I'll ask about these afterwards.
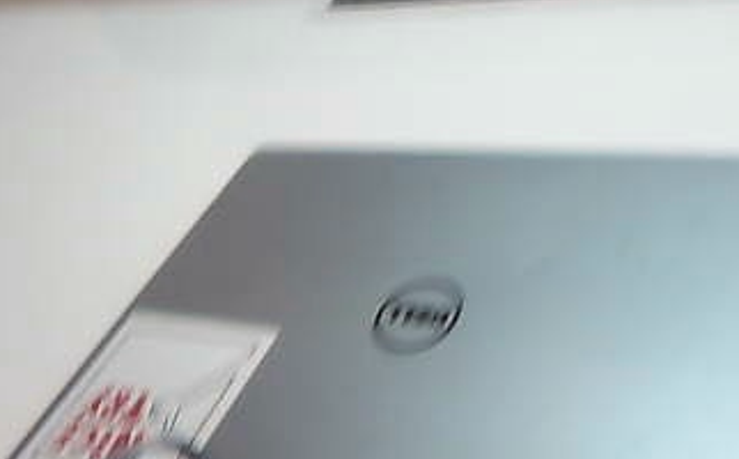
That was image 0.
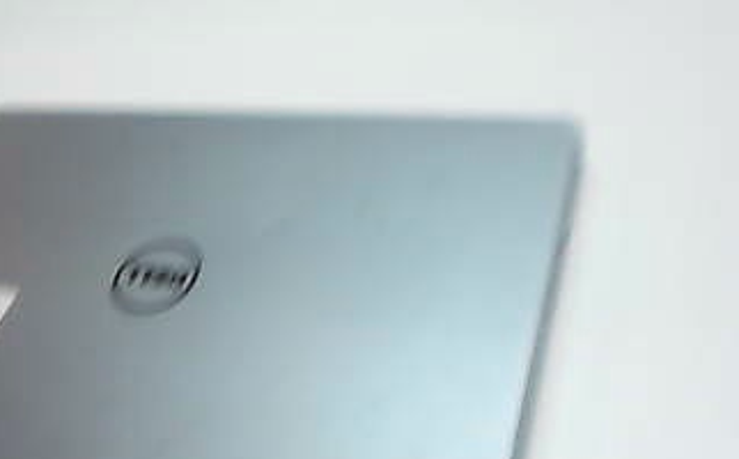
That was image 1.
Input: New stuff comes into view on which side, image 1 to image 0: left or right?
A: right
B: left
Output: B
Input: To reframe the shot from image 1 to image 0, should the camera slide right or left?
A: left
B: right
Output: A
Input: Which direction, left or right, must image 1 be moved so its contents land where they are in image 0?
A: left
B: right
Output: B
